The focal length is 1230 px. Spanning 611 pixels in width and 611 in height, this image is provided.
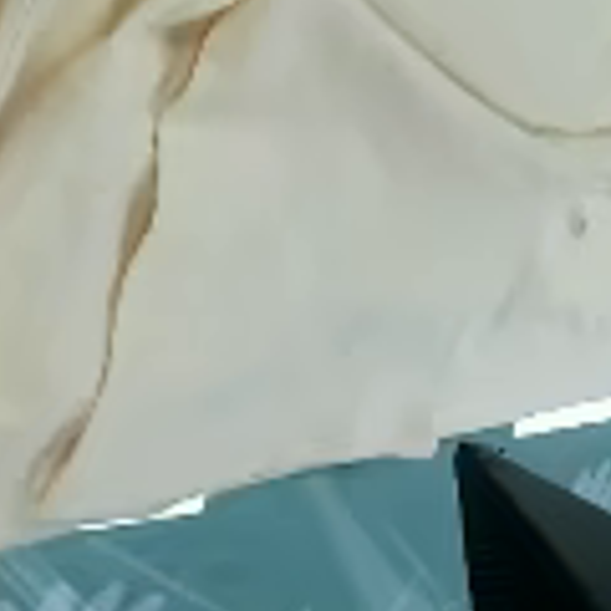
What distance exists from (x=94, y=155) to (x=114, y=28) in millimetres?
30

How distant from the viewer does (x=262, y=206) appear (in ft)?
1.105

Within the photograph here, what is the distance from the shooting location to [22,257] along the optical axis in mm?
283

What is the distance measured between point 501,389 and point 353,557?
0.282ft

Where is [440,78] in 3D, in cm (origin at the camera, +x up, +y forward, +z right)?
(6.8, 36.8, 4.0)

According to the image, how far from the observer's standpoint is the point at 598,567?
0.290ft

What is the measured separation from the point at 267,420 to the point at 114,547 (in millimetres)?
61

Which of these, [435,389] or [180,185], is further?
[435,389]

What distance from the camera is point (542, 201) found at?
1.434 ft

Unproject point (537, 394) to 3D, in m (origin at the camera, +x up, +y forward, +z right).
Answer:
(-0.036, 0.495, 0.092)

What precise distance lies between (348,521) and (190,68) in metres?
0.198

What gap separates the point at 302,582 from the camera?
430 mm

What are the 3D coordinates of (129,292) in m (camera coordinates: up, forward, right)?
(0.003, 0.315, -0.045)

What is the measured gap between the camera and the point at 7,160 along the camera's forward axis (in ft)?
0.878

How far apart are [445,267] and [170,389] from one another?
0.115 metres

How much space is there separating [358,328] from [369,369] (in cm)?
2.0

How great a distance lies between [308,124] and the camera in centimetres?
33.6

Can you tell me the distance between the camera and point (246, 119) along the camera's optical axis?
12.55 inches

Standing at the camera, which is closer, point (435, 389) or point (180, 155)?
point (180, 155)

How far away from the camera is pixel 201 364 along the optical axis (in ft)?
1.137
